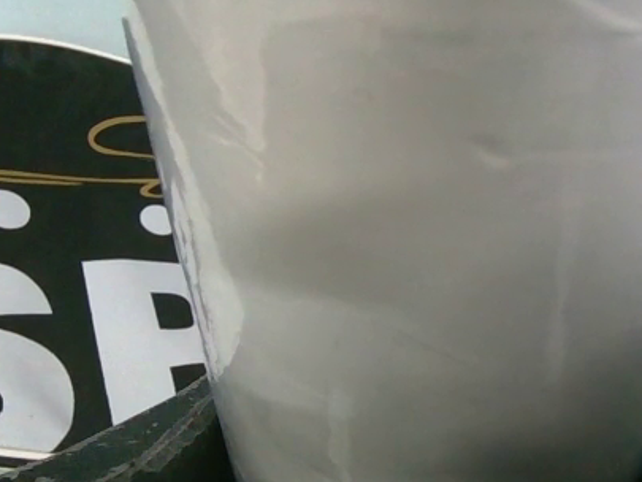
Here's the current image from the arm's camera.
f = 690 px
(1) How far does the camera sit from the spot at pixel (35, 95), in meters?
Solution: 0.39 meters
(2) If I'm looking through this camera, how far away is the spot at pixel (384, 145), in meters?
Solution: 0.05 meters
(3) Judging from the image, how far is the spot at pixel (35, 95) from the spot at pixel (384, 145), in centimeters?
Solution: 37 centimeters
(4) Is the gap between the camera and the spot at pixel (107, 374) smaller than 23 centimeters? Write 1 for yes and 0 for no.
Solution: 0
